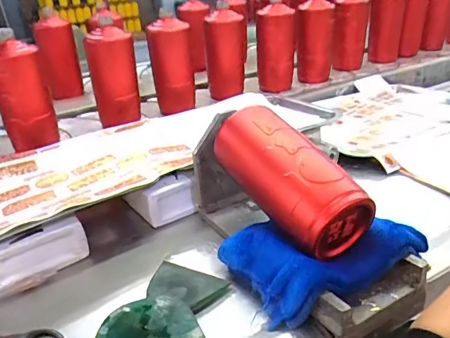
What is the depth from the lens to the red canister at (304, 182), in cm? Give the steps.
Edge pixels: (226, 117), (357, 240)
True span parallel to the image plane ≈ 17.7 cm
Span in pixels = √((357 - 226)² + (240 - 117)²) = 180 px
Focal length ≈ 410 px
Depth = focal length · true span / span in pixels = 410 · 17.7 / 180 = 40.3 cm
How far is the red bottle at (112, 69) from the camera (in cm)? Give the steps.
Edge pixels: (105, 25), (124, 124)
True span parallel to the image plane ≈ 18.3 cm
Span in pixels = √((124 - 105)² + (124 - 25)²) = 101 px
Depth = focal length · true span / span in pixels = 410 · 18.3 / 101 = 74.3 cm
